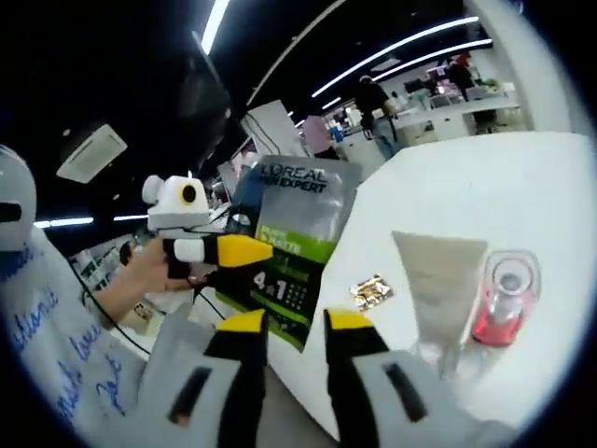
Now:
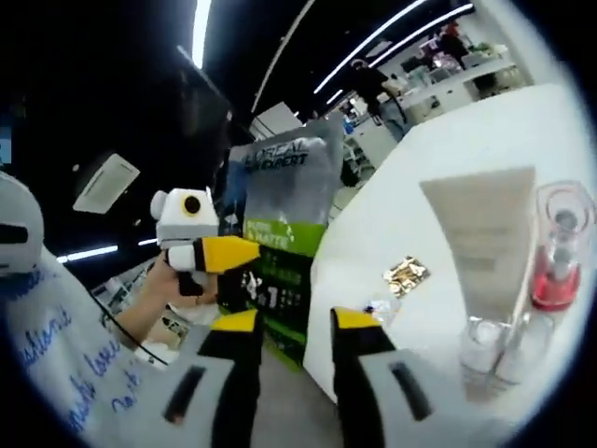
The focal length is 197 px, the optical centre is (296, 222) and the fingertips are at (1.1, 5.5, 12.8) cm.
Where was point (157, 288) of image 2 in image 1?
[143, 272]
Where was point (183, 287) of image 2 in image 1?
[171, 273]
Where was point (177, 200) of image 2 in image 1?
[175, 188]
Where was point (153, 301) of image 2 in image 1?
[136, 284]
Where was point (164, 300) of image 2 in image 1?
[147, 284]
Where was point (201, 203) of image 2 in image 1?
[196, 192]
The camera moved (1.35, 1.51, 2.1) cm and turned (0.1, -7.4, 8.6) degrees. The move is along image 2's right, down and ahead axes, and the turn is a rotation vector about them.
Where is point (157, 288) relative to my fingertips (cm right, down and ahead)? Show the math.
Same point in image 1: (143, 272)
Lens distortion: too large to triangulate
Estimated depth ≈ 20.7 cm
Right of the camera ≈ -19.1 cm
Down from the camera ≈ 9.0 cm
Offset = (right, down, depth) - fingertips = (-19.1, 9.0, 20.7) - (1.1, 5.5, 12.8) = (-20.2, 3.5, 7.9) cm
Is that point where the fingertips would close? no
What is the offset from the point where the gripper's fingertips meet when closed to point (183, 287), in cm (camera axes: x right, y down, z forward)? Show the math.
Same point in image 1: (171, 273)
Lens distortion: too large to triangulate
Estimated depth ≈ 21.3 cm
Right of the camera ≈ -14.7 cm
Down from the camera ≈ 8.4 cm
Offset = (right, down, depth) - fingertips = (-14.7, 8.4, 21.3) - (1.1, 5.5, 12.8) = (-15.8, 2.9, 8.5) cm
Is that point where the fingertips would close? no
